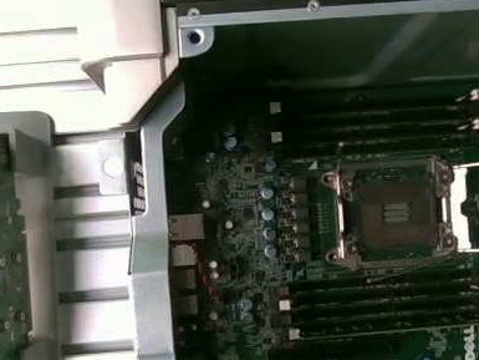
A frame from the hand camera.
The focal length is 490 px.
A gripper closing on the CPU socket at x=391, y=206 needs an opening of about 8.3 cm.
